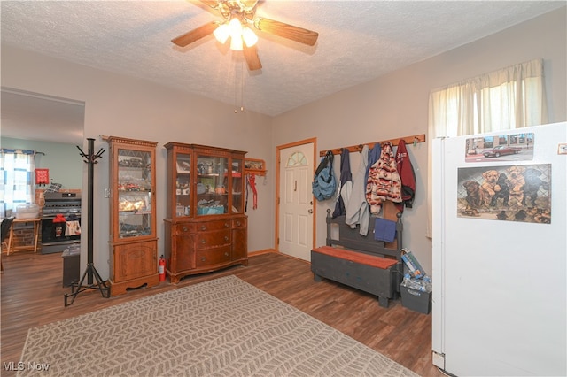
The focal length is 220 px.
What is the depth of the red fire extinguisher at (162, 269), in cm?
325.8
